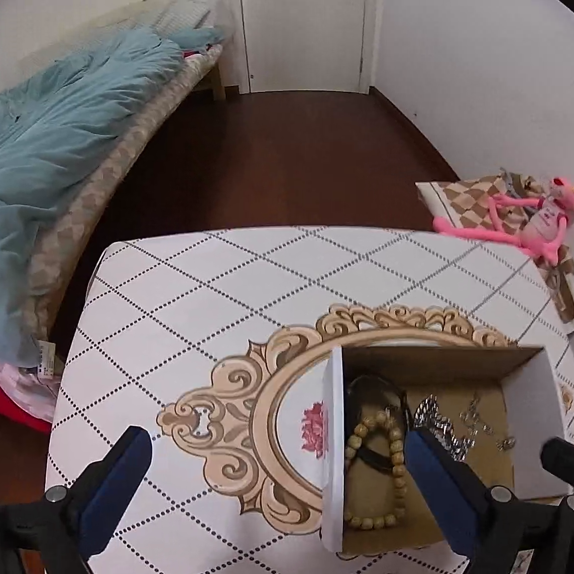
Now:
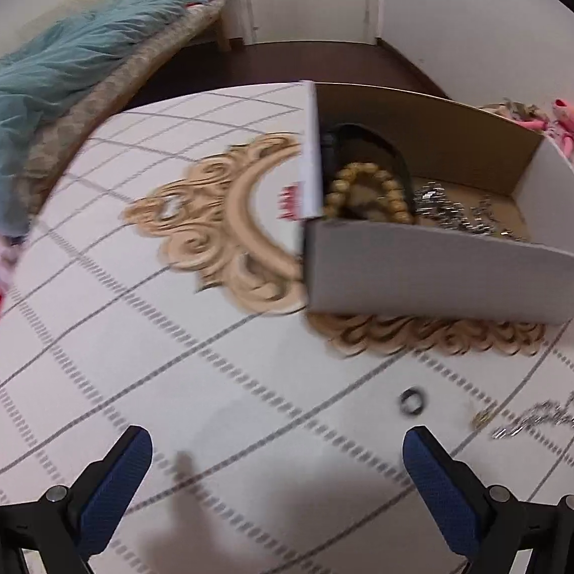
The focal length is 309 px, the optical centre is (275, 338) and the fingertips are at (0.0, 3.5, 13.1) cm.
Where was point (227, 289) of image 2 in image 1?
[261, 514]
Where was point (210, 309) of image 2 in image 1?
[249, 528]
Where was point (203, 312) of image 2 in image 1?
[245, 530]
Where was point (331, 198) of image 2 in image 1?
[348, 452]
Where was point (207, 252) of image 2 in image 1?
[242, 479]
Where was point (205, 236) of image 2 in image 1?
[239, 462]
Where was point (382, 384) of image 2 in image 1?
out of view
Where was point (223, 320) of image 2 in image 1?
[260, 537]
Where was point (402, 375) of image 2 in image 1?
[382, 567]
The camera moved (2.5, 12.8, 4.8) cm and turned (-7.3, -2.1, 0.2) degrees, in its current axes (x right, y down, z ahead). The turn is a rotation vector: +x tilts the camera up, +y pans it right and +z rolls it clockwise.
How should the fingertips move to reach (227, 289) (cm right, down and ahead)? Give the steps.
In image 1: (261, 514)
Lens distortion: too large to triangulate
Depth by eye ≈ 16.5 cm
Right of the camera = (x − centre x) × depth ÷ focal length = (227 − 275) × 16.5 ÷ 309 = -2.6 cm
Down from the camera = (y − centre y) × depth ÷ focal length = (289 − 338) × 16.5 ÷ 309 = -2.6 cm
From the fingertips = (right, down, depth) − fingertips = (-2.6, -2.6, 16.5) − (0.0, 3.5, 13.1) = (-2.6, -6.1, 3.4) cm
Is that point where the fingertips would close? no
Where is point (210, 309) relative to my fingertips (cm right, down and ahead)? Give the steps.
In image 1: (249, 528)
Lens distortion: too large to triangulate
Depth by eye ≈ 16.1 cm
Right of the camera = (x − centre x) × depth ÷ focal length = (210 − 275) × 16.1 ÷ 309 = -3.4 cm
Down from the camera = (y − centre y) × depth ÷ focal length = (309 − 338) × 16.1 ÷ 309 = -1.5 cm
From the fingertips = (right, down, depth) − fingertips = (-3.4, -1.5, 16.1) − (0.0, 3.5, 13.1) = (-3.4, -5.0, 3.0) cm
Is that point where the fingertips would close? no
